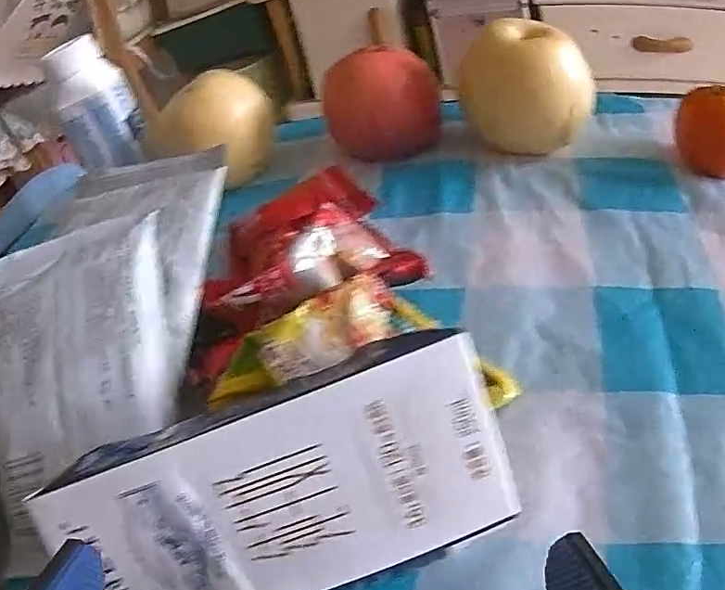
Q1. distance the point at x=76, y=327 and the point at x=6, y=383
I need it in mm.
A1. Looks like 42 mm.

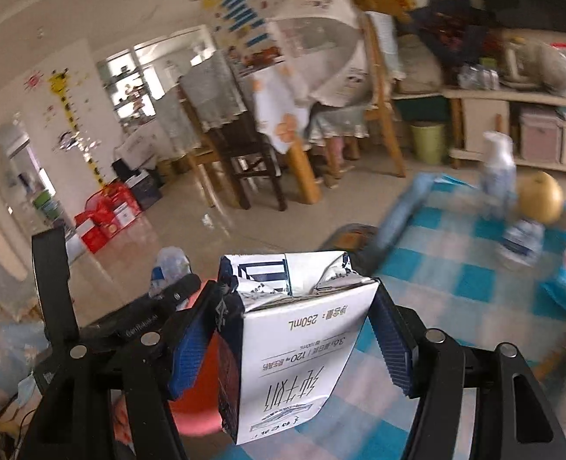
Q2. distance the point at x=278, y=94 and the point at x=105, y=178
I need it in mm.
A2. Looks like 2528 mm.

